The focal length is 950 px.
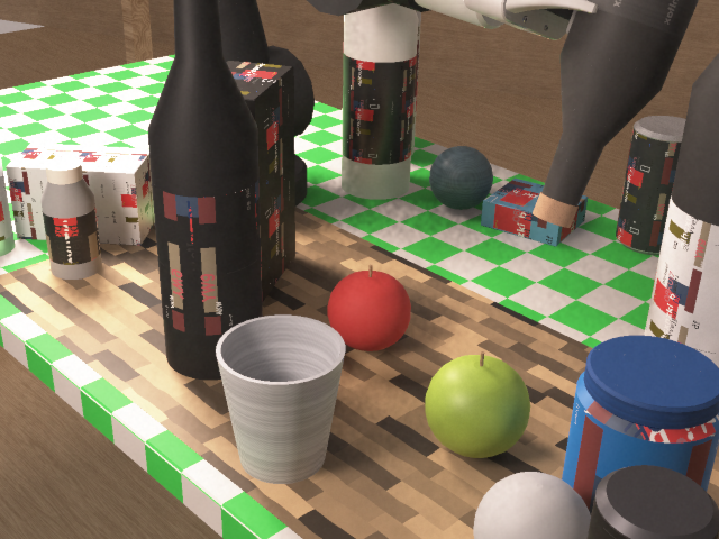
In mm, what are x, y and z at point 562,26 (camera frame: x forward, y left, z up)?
(753, -160, 192)

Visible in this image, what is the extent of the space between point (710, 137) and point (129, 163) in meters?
0.53

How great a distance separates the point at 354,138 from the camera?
3.292 ft

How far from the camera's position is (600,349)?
22.18 inches

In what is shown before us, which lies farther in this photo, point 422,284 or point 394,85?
point 394,85

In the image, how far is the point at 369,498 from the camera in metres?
0.61

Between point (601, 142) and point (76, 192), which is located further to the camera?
point (76, 192)

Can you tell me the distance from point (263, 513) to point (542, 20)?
1.374 feet

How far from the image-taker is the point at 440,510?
598 millimetres

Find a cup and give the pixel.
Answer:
[281,411]

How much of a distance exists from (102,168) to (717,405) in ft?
1.93

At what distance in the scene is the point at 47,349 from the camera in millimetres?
750

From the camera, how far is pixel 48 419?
6.947 ft

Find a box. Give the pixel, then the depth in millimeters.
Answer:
(518, 216), 944 millimeters

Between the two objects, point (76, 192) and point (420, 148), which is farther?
point (420, 148)

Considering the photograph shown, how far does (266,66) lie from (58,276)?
0.868 feet

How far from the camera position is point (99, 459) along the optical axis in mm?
2000

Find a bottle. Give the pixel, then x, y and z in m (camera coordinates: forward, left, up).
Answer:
(70, 221), at (0.825, 0.251, 0.041)

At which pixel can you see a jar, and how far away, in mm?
[643,412], 517 mm

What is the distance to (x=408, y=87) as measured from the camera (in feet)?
3.22

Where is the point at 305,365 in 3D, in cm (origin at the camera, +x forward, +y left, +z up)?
(64.3, 3.7, -6.5)
